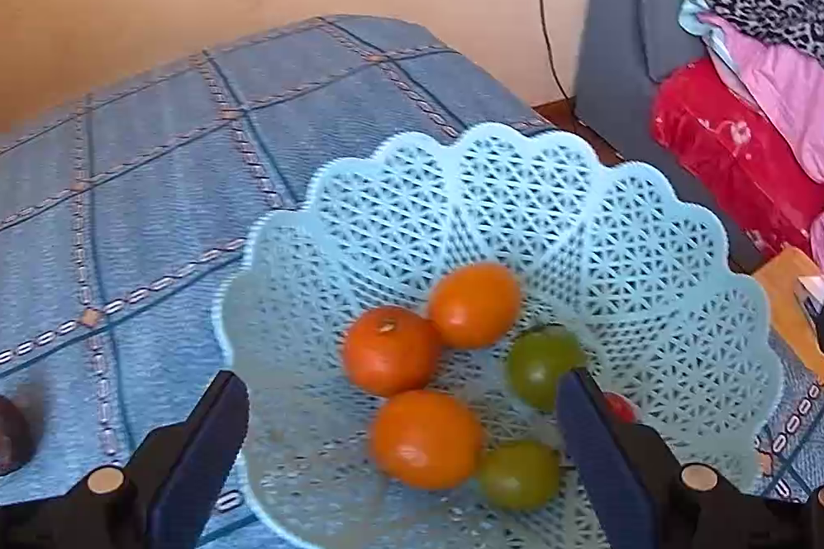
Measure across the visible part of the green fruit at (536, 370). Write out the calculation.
Actual span ≈ 3.3 cm
Opposite edges: (518, 397), (565, 329)
Span in the image = sqrt((565 - 518)^2 + (397 - 329)^2) = 83 px
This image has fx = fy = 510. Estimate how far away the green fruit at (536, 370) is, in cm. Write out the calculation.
Distance from the camera = focal length * actual span / span in the image = 510 * 3.3 / 83 = 20.3 cm
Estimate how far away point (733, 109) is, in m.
1.066
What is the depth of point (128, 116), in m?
0.380
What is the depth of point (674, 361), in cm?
19.5
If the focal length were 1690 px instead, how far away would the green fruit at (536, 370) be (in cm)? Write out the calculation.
Distance from the camera = focal length * actual span / span in the image = 1690 * 3.3 / 83 = 67.2 cm
